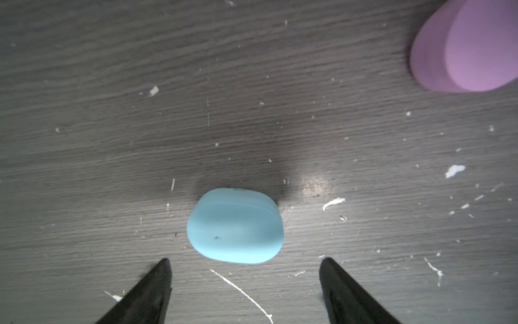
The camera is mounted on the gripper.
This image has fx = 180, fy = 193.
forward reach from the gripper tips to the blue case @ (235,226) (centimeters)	1.5
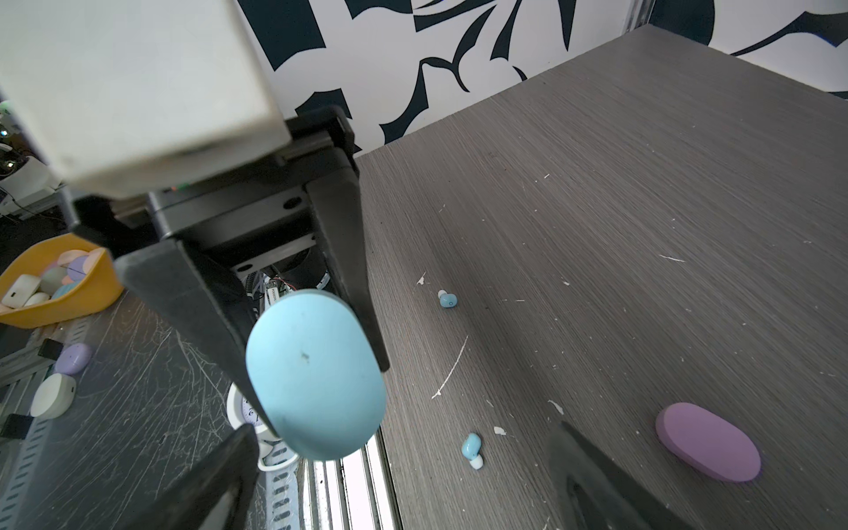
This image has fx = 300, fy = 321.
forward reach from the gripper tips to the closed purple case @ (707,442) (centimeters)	8.8
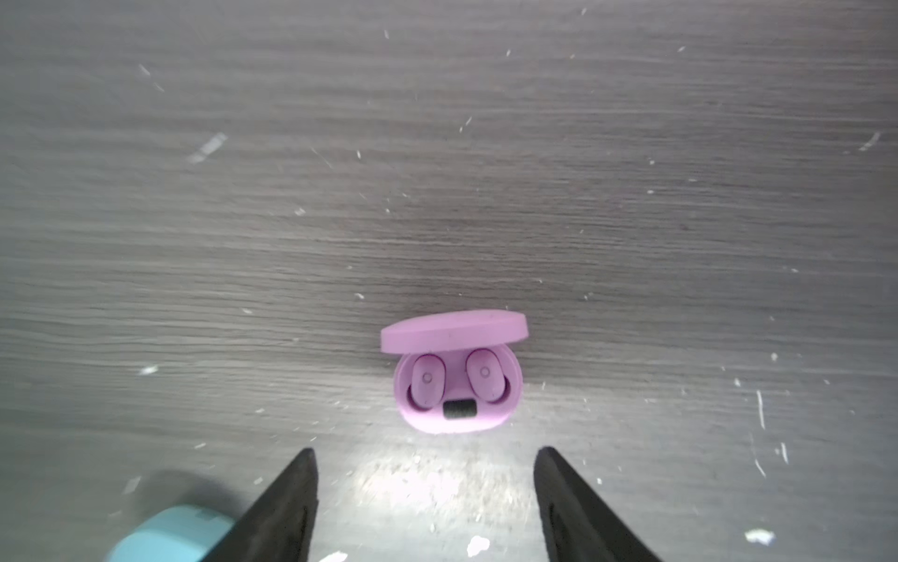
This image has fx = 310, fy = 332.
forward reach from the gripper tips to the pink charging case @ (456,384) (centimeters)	4.2
